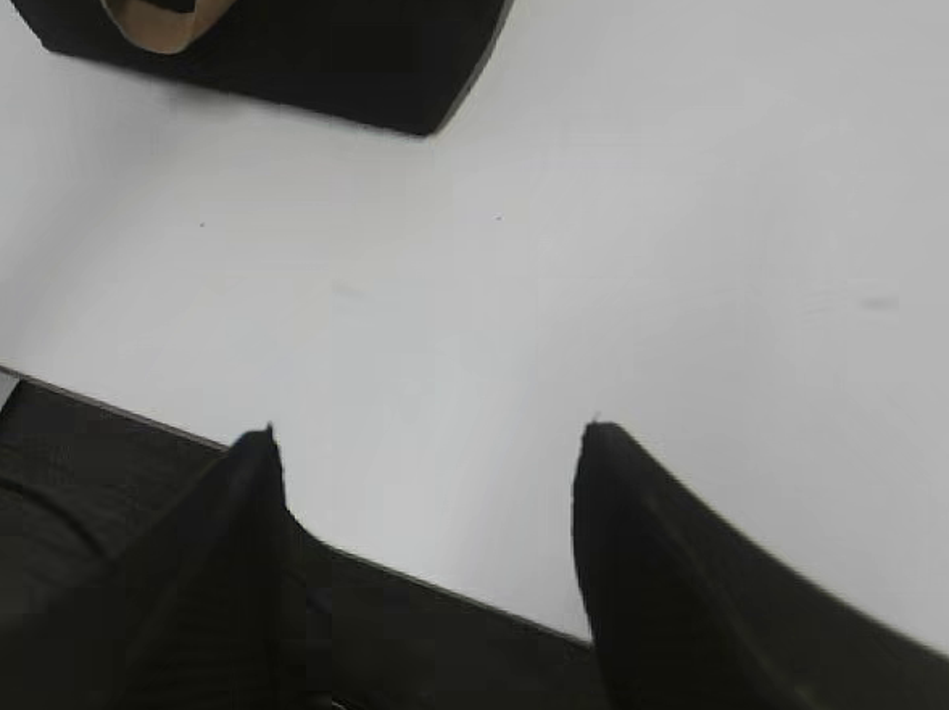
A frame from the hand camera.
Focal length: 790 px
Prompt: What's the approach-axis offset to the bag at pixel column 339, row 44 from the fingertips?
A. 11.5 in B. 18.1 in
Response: A

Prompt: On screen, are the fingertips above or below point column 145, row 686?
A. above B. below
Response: A

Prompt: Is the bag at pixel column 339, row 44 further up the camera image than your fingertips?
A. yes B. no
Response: A

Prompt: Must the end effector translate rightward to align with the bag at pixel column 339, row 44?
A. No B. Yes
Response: A

